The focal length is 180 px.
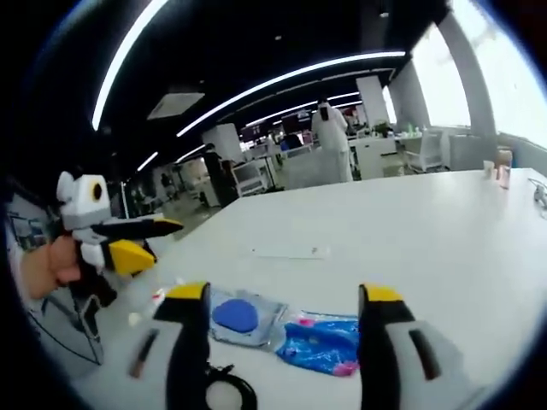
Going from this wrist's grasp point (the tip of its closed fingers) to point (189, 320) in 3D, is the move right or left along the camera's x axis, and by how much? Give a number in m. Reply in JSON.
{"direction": "left", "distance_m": 0.056}

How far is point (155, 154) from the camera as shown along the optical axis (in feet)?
15.188

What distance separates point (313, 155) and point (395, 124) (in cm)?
503.4

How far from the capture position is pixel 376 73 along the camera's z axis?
355.3cm

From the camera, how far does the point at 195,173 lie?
16.858 ft

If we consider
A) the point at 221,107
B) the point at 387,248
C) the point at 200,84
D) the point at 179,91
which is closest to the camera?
the point at 387,248

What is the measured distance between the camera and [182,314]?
69 millimetres

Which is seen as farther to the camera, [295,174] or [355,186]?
[295,174]

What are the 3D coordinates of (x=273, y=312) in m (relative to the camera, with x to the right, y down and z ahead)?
(-0.015, 0.197, 0.297)

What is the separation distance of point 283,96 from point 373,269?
5.814 meters

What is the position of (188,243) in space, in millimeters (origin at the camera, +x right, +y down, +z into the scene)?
(-442, 169, 766)

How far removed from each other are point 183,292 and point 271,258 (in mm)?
416

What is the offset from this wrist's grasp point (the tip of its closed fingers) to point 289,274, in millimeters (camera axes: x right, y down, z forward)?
(9, 105, 280)

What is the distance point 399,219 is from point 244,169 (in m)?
2.739

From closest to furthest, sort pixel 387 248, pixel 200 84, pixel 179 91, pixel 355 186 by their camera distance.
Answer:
pixel 387 248 → pixel 355 186 → pixel 179 91 → pixel 200 84

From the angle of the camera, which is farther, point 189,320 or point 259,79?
point 259,79

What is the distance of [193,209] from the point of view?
4.750m

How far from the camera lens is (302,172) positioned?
52.05 inches

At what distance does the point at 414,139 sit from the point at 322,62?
7.576 feet

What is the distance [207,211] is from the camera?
4.204 m

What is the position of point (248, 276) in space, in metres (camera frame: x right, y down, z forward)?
(-0.085, 0.180, 0.440)

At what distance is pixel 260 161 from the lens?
121.70 inches

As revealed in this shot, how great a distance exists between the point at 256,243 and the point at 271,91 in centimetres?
511.6

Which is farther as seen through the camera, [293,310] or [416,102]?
[416,102]

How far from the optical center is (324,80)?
411.1 centimetres

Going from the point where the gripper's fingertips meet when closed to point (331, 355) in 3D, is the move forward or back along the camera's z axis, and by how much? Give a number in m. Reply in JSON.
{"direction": "forward", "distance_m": 0.059}

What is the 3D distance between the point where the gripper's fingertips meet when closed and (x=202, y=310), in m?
0.073
